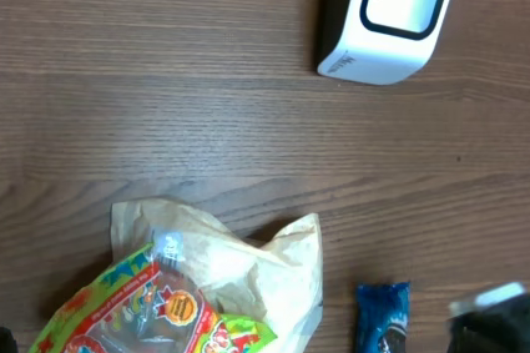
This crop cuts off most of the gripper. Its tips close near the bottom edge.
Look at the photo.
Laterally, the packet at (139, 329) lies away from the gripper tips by 6.2 centimeters left.
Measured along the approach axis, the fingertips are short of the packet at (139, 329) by 15.3 centimeters.
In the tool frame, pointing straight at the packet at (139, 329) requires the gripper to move down.
